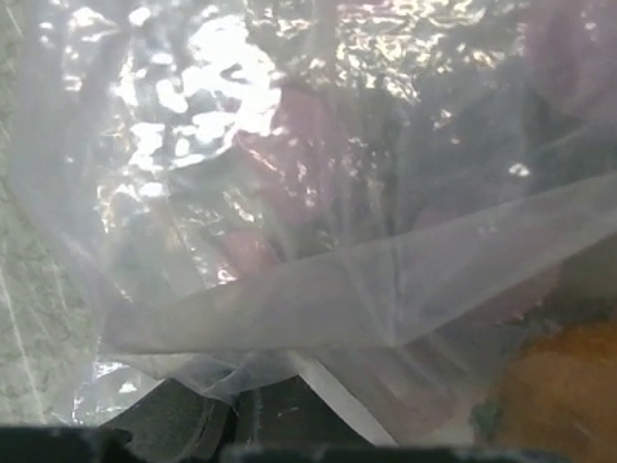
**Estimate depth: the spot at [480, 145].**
roughly 112 mm

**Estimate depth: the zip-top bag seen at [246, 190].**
roughly 133 mm

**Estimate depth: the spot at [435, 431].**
roughly 147 mm

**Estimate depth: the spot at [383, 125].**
roughly 115 mm

